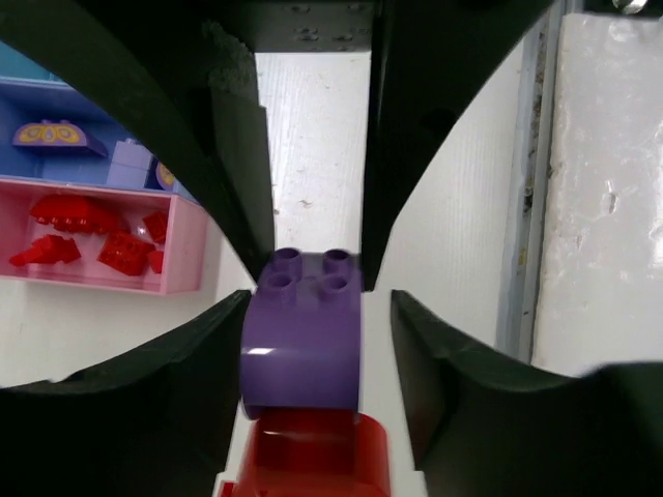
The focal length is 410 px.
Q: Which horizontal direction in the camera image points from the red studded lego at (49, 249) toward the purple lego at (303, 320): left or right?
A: right
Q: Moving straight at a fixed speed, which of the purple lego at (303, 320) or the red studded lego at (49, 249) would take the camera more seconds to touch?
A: the red studded lego
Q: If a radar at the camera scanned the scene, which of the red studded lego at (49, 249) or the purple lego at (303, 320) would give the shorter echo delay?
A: the purple lego
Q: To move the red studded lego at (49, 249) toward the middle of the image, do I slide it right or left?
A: right
